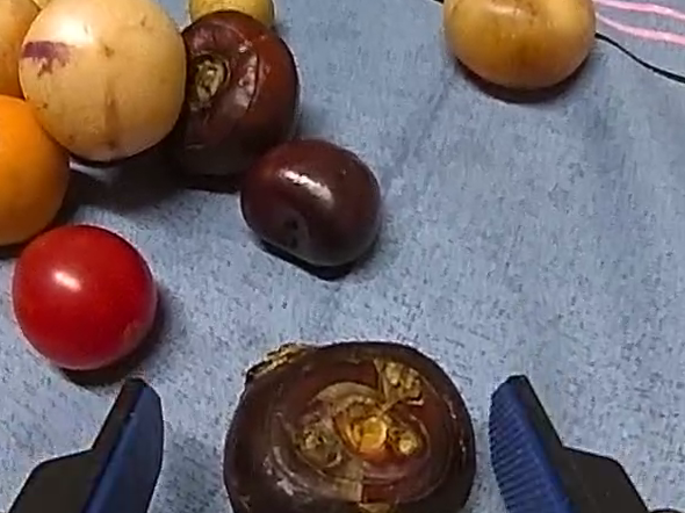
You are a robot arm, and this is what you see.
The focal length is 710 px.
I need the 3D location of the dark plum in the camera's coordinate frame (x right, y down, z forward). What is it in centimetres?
[-0.4, -0.2, 15.4]

